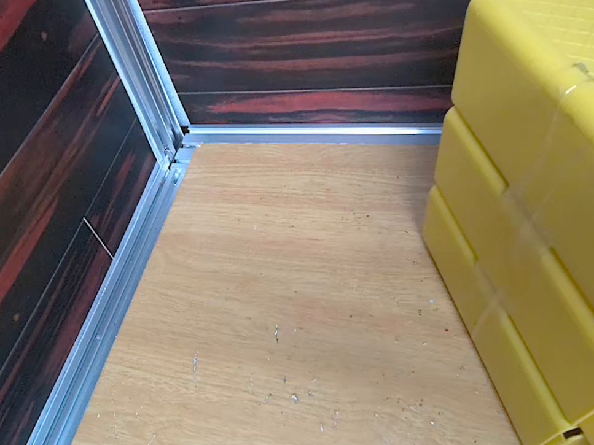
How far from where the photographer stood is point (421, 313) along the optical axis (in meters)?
0.40

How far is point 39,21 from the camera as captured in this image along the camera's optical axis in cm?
38.7

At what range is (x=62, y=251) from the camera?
0.42m

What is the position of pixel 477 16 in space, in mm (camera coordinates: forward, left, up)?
(271, -102, 110)

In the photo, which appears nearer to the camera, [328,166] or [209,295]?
[209,295]

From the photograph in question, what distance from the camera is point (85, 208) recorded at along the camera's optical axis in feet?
1.50

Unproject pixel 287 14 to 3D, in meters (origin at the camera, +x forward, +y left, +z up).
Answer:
(0.465, 0.014, 0.204)

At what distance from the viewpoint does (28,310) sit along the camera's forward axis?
0.38 m

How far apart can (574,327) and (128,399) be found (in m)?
0.35

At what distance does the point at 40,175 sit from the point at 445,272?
403mm

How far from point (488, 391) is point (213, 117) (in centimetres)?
45.1

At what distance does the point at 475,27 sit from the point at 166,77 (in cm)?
40.0

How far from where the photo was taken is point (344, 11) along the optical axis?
1.486 feet

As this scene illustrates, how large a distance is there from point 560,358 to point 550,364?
0.57 inches

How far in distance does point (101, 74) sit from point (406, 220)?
380 mm

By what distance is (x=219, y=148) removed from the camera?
1.875ft

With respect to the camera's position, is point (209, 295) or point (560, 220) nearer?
point (560, 220)

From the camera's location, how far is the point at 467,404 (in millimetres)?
345

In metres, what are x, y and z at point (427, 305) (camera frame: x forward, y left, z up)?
(0.402, -0.118, -0.075)

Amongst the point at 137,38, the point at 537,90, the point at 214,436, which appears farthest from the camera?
the point at 137,38

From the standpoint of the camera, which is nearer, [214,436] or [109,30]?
[214,436]

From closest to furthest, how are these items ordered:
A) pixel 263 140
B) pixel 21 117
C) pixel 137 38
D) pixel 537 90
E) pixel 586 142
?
1. pixel 586 142
2. pixel 537 90
3. pixel 21 117
4. pixel 137 38
5. pixel 263 140

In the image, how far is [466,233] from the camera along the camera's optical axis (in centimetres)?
33.7
